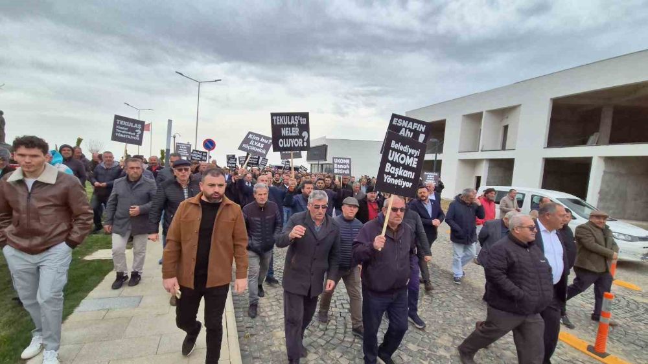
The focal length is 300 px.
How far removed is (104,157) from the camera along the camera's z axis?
22.5 feet

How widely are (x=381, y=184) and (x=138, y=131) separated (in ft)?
29.0

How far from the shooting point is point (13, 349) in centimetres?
294

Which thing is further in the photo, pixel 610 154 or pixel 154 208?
pixel 610 154

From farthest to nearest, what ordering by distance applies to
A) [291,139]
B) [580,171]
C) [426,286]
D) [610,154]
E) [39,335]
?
[580,171] > [610,154] > [291,139] > [426,286] > [39,335]

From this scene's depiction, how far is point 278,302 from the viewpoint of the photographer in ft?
15.5

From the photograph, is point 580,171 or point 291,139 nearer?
point 291,139

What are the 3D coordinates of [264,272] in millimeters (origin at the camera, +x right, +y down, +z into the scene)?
(-943, 1422, 4715)

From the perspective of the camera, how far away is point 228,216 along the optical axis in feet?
9.28

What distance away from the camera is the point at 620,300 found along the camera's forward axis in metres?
5.63

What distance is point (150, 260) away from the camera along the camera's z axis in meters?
6.02

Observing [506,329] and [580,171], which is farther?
[580,171]

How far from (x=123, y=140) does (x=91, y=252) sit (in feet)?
13.8

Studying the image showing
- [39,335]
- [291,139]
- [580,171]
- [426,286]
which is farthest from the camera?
[580,171]

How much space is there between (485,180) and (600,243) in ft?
77.7

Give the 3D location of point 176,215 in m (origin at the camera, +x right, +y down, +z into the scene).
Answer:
(-1.35, 0.31, 2.75)

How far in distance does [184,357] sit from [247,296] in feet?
6.06

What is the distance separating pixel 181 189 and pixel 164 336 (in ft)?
6.96

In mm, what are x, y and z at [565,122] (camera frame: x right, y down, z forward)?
(20118, -4942, 24984)

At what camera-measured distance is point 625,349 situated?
396 centimetres

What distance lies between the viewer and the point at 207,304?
2828 millimetres

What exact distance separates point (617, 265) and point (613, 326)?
5115 mm

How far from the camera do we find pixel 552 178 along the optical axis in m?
25.9
